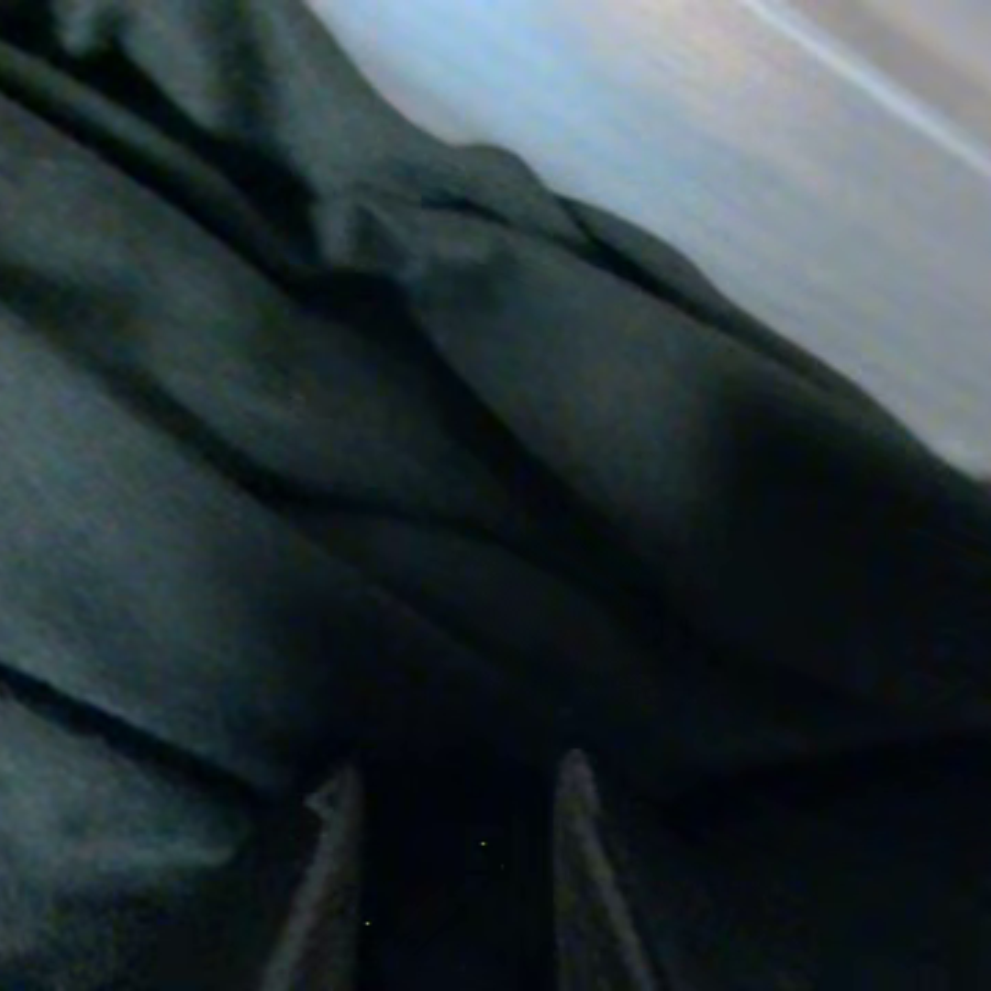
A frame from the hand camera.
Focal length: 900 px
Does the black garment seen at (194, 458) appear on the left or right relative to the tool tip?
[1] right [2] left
[2]
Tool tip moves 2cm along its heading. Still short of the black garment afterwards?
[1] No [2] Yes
[2]
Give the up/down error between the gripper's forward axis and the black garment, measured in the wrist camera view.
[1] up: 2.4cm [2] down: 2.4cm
[1]
